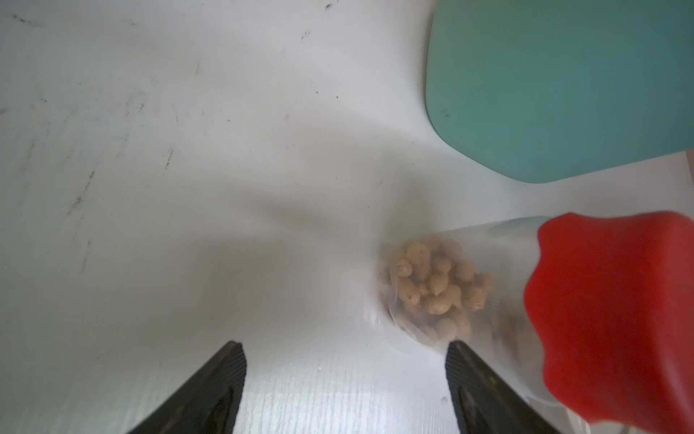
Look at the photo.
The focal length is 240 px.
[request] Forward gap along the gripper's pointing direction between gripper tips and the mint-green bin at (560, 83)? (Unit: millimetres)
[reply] about 99 mm
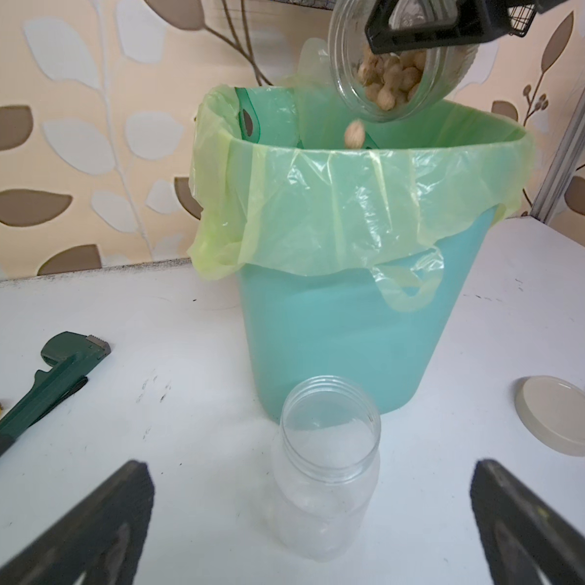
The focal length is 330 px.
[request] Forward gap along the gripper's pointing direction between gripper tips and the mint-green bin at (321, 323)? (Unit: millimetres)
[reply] about 135 mm
